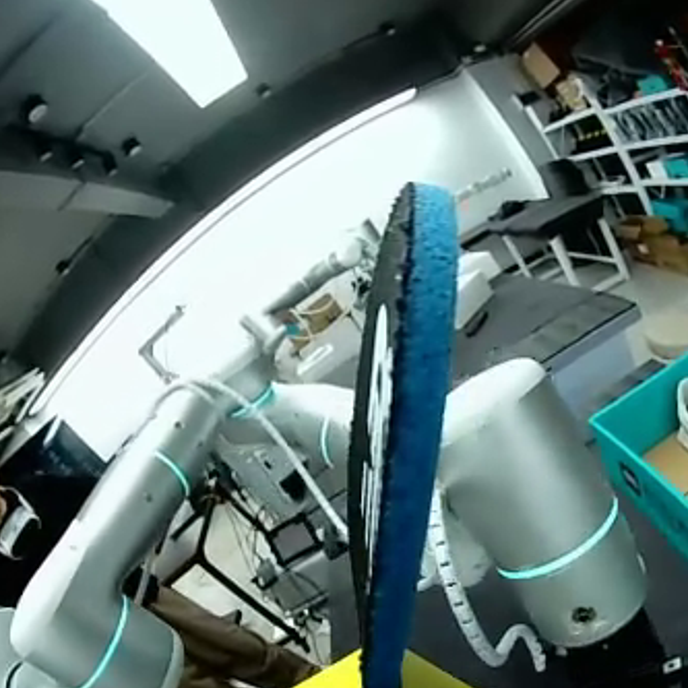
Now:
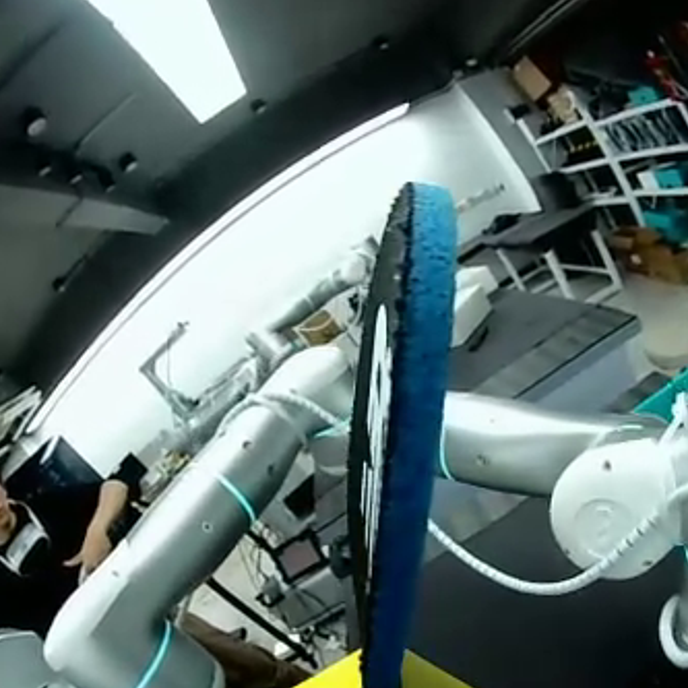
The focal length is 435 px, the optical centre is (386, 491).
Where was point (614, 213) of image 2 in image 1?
[622, 202]
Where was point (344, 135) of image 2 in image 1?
[349, 119]
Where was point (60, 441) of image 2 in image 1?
[62, 423]
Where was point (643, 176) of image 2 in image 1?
[652, 166]
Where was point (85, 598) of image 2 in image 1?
[50, 572]
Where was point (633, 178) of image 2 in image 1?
[641, 168]
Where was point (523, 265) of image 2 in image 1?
[530, 252]
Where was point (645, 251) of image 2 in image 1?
[652, 240]
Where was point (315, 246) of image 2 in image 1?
[317, 233]
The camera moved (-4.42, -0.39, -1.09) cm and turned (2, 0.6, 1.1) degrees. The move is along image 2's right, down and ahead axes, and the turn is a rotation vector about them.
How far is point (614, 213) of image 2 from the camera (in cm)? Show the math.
Same point in image 1: (622, 202)
Lens distortion: too large to triangulate
Depth ~ 344.4 cm
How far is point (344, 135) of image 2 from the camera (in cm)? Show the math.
Same point in image 1: (349, 119)
Lens distortion: too large to triangulate
Depth ~ 330.4 cm
